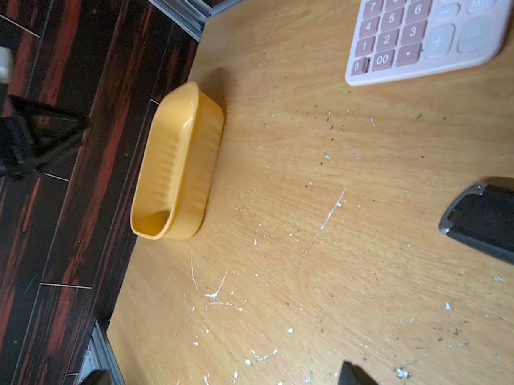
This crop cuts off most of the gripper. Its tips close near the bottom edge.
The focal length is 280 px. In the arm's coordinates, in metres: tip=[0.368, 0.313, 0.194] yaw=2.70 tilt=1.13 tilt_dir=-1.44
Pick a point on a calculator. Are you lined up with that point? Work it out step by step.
Calculator: pixel (432, 21)
Going straight down, the gripper lands at: (410, 366)
Gap right in the image ≈ 0.080 m
Gap up in the image ≈ 0.245 m
Image right, in the arm's axes = (cos(yaw), sin(yaw)) = (cos(2.70), sin(2.70)) = (-0.904, 0.427)
Image up, in the arm's axes = (-sin(yaw), cos(yaw)) = (-0.427, -0.904)
Move = gap right × image right + gap up × image up = 0.080 × (-0.904, 0.427) + 0.245 × (-0.427, -0.904) = (-0.177, -0.187) m
Goal = tip + move = (0.368, 0.313) + (-0.177, -0.187) = (0.191, 0.126) m
Distance to move = √((-0.177)² + (-0.187)²) = 0.257 m
Lined up (within 0.02 m)? 0.257 ≥ 0.02, so no
